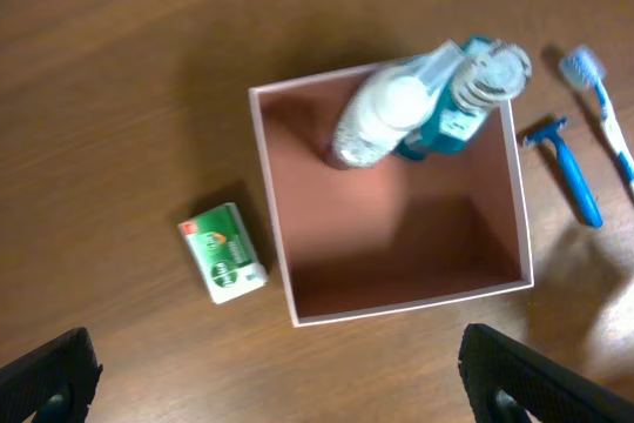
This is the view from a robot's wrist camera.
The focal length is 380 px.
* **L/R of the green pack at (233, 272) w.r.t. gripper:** left
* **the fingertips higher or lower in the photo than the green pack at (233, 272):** lower
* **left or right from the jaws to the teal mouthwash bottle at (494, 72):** right
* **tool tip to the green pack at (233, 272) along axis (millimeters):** 237
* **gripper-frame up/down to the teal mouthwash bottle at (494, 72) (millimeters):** 50 up
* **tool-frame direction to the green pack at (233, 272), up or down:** down
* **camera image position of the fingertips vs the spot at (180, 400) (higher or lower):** higher
